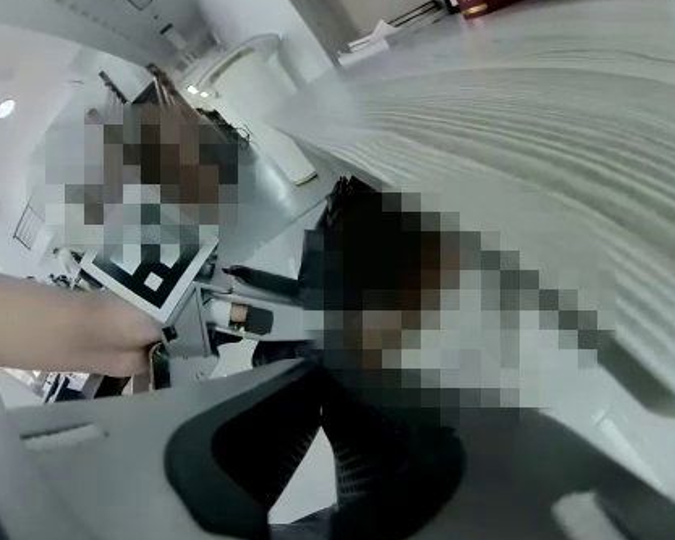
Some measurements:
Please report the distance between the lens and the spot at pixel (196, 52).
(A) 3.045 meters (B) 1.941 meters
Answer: A
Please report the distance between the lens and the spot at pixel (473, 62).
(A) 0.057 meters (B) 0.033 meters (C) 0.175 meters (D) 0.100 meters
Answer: D
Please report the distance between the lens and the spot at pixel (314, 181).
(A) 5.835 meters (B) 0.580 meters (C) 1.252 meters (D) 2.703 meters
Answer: C
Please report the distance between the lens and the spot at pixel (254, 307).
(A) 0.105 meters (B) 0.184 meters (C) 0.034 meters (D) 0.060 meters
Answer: B
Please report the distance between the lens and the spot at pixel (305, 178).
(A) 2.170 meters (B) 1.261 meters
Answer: B
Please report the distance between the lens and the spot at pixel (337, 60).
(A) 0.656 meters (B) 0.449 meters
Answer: A
